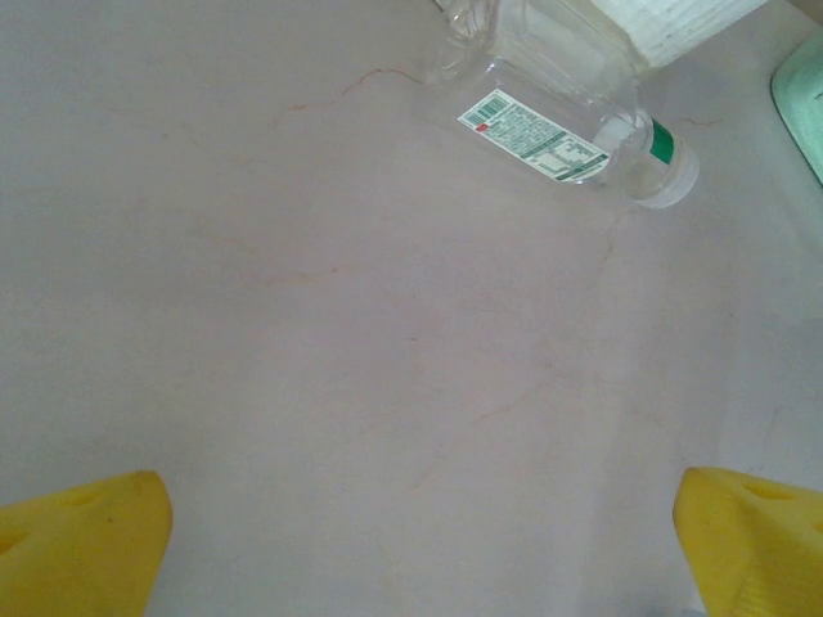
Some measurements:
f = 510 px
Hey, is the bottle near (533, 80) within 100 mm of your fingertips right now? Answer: no
